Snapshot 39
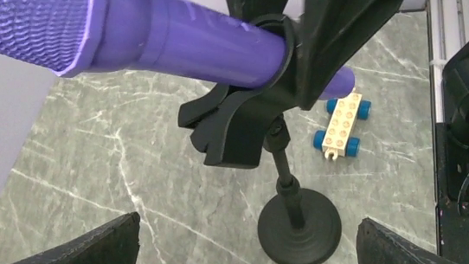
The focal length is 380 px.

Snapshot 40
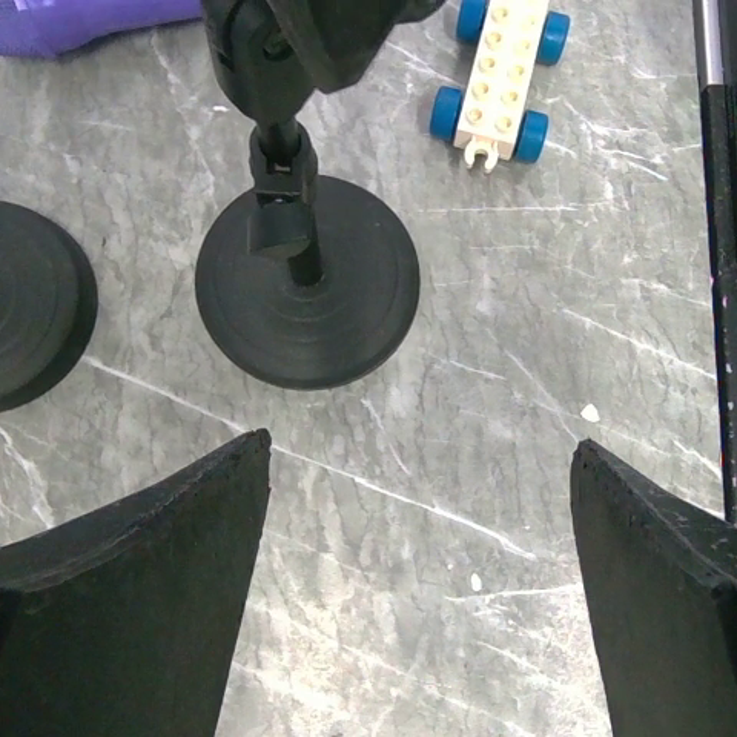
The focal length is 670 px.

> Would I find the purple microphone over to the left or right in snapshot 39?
left
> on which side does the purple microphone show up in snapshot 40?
left
